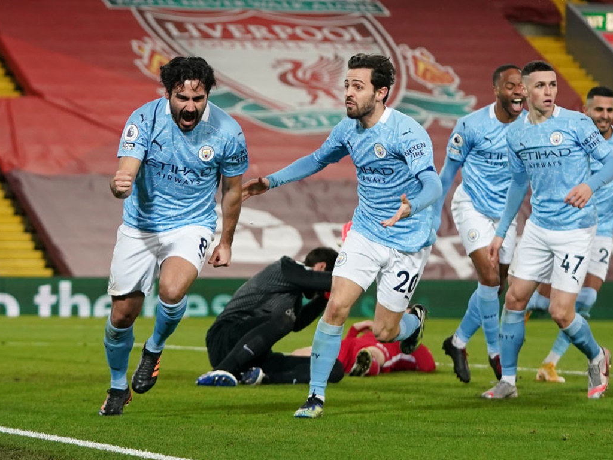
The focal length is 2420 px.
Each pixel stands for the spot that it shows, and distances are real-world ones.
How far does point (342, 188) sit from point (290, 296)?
86.4 ft

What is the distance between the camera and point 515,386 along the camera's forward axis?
57.5 ft

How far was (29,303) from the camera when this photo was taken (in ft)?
122

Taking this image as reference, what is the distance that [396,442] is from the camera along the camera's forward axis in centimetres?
1267

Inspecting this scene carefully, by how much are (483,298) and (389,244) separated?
13.0ft

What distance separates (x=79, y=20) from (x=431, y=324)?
17912mm

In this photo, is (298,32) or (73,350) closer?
(73,350)

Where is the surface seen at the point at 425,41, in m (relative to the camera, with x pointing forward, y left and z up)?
(55.02, -2.72, 4.28)

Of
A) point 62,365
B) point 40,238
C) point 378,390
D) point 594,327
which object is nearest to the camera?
point 378,390

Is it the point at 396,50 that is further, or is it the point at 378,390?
the point at 396,50

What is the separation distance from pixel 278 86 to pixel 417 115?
3.02 meters

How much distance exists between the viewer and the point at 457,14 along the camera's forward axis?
57.0 meters

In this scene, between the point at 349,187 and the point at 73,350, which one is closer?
the point at 73,350

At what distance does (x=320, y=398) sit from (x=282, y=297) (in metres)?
4.13

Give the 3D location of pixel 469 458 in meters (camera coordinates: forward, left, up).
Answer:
(11.66, -0.79, -1.10)

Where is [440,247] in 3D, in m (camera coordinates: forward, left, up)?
(44.46, -2.47, -0.32)

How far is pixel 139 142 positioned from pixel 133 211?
0.76 m

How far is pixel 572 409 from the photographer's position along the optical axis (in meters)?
15.9

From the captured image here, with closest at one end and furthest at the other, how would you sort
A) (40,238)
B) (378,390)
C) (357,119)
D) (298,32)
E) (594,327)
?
(357,119) → (378,390) → (594,327) → (40,238) → (298,32)

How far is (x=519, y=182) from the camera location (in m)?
17.4

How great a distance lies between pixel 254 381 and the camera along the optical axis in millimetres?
18939

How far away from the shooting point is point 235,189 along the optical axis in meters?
15.0

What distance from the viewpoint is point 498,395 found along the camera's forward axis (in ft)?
56.5
